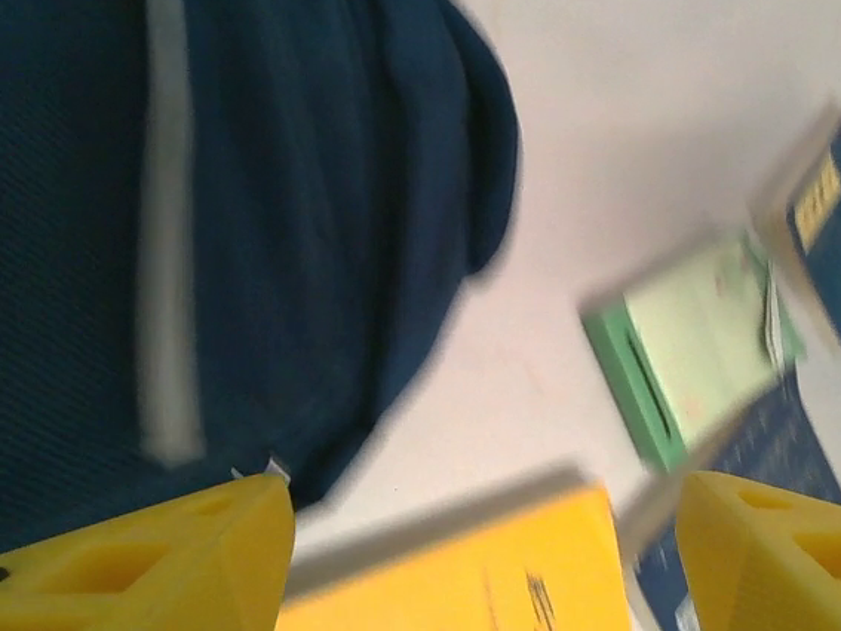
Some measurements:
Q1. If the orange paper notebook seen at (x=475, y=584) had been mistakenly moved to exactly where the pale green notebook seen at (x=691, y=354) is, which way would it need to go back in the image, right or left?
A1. left

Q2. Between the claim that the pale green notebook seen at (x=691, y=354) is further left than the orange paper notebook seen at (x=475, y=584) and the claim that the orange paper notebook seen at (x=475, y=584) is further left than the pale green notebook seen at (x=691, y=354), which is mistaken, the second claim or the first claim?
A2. the first claim

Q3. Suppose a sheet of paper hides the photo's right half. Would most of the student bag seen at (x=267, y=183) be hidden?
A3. no

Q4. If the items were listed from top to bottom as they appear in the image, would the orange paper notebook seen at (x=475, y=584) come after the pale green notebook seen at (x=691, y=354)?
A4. yes

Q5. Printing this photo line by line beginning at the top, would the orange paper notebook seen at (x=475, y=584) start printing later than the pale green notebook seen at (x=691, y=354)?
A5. yes

